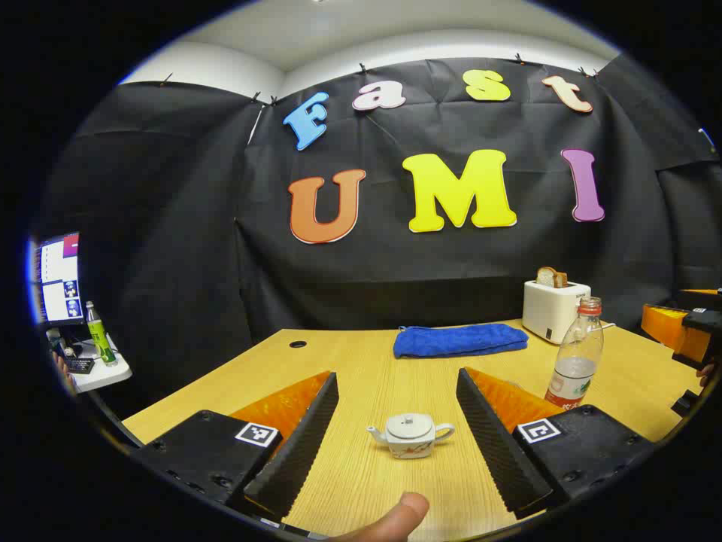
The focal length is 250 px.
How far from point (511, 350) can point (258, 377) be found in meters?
0.59

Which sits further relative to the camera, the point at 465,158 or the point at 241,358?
the point at 465,158

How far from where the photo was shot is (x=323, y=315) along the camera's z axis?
823mm

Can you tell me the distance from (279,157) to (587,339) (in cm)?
112.5

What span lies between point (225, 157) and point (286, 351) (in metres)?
0.92

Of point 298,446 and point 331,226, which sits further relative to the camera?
point 331,226

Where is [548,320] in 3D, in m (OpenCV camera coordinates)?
(0.449, 0.137, 0.441)

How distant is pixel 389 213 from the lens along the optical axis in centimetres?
74.8

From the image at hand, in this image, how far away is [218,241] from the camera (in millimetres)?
822

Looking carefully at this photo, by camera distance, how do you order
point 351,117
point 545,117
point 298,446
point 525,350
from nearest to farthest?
point 298,446, point 525,350, point 545,117, point 351,117

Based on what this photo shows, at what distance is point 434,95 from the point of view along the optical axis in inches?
26.47

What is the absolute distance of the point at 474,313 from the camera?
68.0 centimetres

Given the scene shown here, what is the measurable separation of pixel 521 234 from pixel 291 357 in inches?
30.23

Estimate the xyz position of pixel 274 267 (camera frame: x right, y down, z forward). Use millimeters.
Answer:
(-321, -15, 853)

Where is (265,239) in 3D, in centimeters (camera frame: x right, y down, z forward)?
(-36.4, -13.3, 85.9)

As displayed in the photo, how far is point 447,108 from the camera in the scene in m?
0.66

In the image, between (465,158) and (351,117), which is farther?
(351,117)

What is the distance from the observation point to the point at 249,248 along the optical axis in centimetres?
90.5

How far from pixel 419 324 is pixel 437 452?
21.15 inches

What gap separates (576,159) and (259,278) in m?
1.28

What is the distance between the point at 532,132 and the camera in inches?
21.33

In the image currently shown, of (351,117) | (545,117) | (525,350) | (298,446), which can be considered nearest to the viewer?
(298,446)

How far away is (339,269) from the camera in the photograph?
2.577 ft
